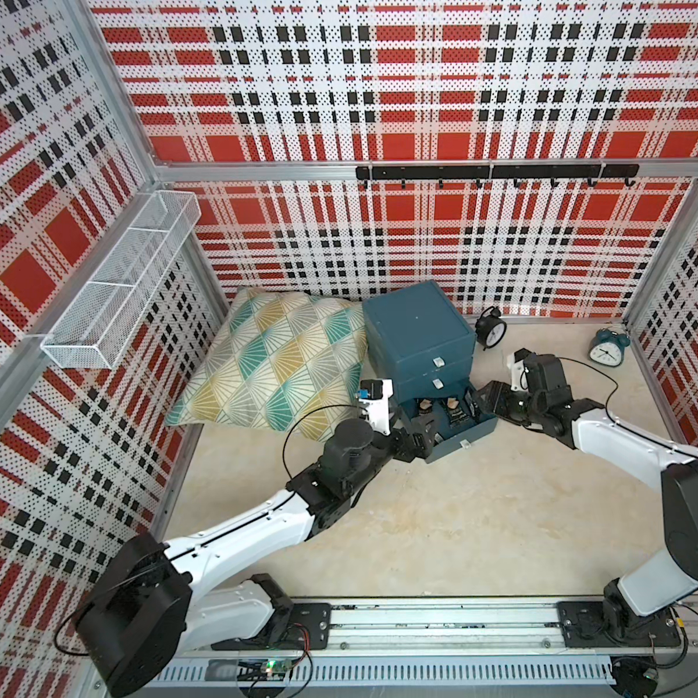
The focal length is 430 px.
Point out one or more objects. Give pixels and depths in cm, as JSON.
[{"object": "black alarm clock", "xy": [490, 328], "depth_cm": 112.3}, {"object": "teal alarm clock", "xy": [608, 347], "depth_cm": 109.2}]
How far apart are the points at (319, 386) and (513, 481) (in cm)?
47.2
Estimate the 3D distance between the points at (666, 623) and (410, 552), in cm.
47.0
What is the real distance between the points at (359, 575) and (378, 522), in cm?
10.5
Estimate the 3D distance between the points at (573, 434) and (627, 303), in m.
0.750
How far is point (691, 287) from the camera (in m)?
1.026
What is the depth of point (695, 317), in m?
1.004
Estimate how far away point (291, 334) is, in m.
0.981
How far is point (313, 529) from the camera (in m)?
0.586
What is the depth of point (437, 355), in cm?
88.4
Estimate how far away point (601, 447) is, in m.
0.605
